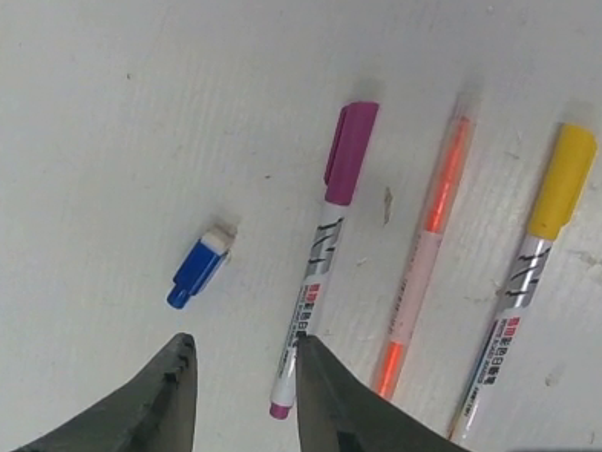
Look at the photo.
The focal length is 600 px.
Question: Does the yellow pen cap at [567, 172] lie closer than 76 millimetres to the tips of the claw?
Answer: No

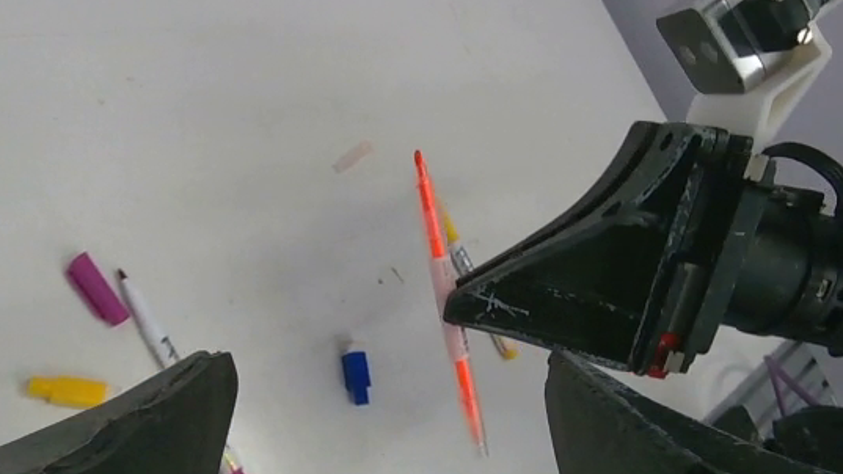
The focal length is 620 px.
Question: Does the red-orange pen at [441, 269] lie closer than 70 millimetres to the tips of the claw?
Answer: No

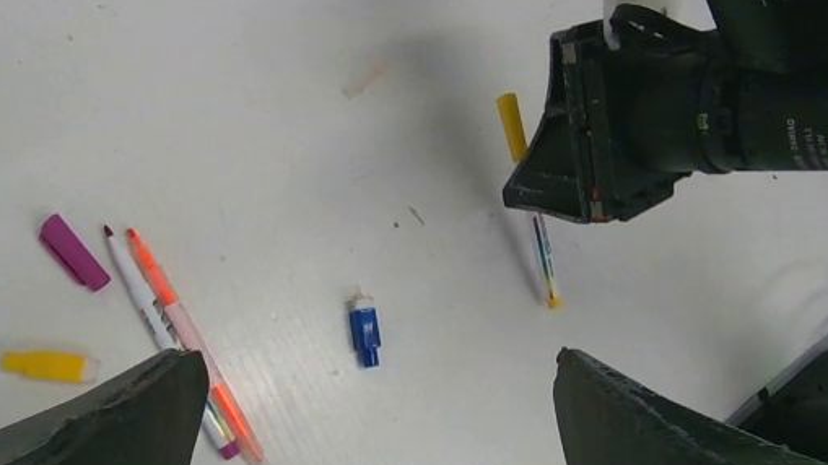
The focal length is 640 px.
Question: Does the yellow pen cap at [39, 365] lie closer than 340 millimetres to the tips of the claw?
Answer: Yes

